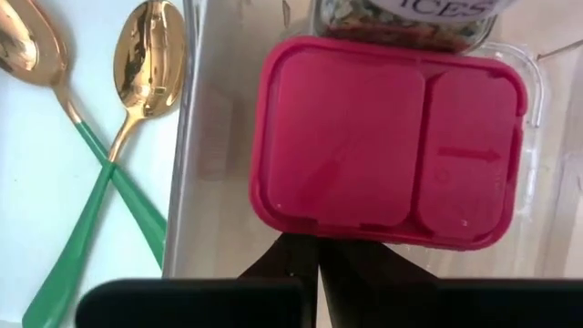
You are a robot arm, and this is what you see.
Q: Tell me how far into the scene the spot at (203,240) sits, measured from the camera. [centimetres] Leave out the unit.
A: 15.0
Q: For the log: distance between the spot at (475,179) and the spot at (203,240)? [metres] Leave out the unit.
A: 0.125
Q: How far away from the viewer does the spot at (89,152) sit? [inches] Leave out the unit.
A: 5.7
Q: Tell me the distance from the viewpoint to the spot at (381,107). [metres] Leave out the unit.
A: 0.069
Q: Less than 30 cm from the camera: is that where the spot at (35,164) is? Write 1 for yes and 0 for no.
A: 1
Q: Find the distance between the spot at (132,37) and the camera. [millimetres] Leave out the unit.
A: 134
